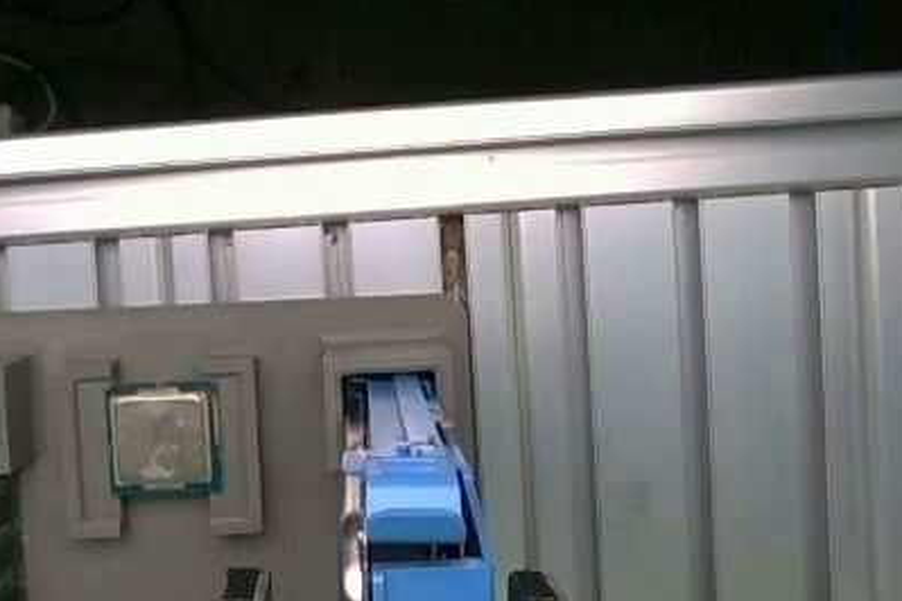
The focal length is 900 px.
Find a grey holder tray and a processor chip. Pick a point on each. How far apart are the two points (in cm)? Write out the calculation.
Grey holder tray: at (295, 340), depth: about 30.3 cm
Processor chip: at (161, 437), depth: about 29.2 cm
Difference across the image: about 5.3 cm
Depth difference = 30.3 - 29.2 = 1.1 cm
Total distance = sqrt(difference across the image^2 + depth difference^2) = sqrt(5.3^2 + 1.1^2) = 5.4 cm
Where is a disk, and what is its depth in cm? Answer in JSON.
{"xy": [421, 597], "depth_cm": 15.1}
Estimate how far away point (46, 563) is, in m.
0.308
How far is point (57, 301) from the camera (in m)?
0.311
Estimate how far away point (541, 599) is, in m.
0.136
